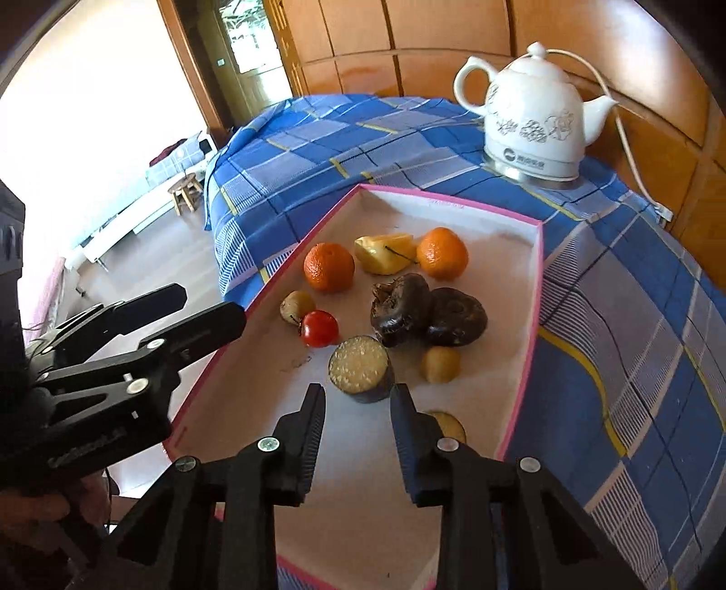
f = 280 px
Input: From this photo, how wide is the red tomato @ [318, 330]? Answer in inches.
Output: 1.0
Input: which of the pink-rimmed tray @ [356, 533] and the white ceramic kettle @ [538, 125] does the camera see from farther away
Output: white ceramic kettle
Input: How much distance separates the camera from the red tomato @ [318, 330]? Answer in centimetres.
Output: 18.4
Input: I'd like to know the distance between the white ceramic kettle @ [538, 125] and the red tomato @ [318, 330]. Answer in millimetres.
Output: 329
